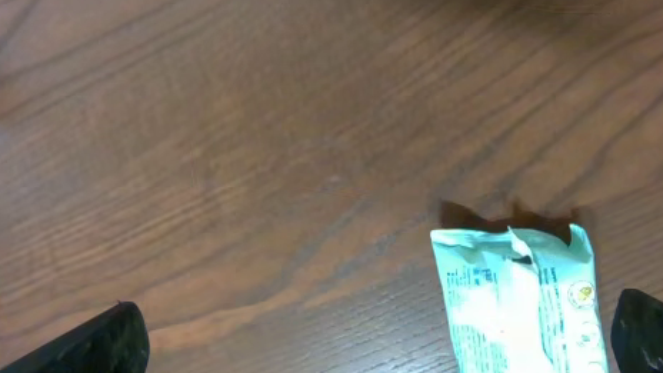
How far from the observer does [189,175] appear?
0.308 metres

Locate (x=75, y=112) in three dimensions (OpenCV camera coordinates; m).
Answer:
(-0.181, -0.053, 0.340)

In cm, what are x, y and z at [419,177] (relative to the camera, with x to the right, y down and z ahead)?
(4.9, -0.5, 25.6)

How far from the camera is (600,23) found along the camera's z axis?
8.75 inches

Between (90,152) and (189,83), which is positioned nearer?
(189,83)

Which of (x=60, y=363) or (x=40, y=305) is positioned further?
(x=40, y=305)

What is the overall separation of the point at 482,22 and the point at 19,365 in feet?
0.795

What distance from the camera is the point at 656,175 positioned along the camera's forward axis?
214mm

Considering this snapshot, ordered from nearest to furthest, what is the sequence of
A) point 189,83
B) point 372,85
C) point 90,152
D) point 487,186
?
point 487,186 → point 372,85 → point 189,83 → point 90,152

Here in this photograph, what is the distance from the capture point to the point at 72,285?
1.119 feet

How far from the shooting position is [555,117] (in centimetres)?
23.1

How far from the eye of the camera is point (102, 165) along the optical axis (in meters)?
0.332

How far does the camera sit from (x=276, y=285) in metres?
0.286

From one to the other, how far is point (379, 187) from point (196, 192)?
12.1 cm

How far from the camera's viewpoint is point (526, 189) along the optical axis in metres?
0.236

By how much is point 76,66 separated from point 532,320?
337 mm

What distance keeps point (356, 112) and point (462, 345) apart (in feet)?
0.452

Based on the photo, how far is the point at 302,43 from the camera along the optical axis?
0.918ft

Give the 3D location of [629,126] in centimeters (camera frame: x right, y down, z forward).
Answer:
(14.9, -3.0, 21.8)

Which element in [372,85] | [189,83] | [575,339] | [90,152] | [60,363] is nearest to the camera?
[60,363]

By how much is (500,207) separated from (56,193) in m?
0.304

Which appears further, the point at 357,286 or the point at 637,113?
the point at 357,286

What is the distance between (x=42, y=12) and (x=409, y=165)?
11.65 inches
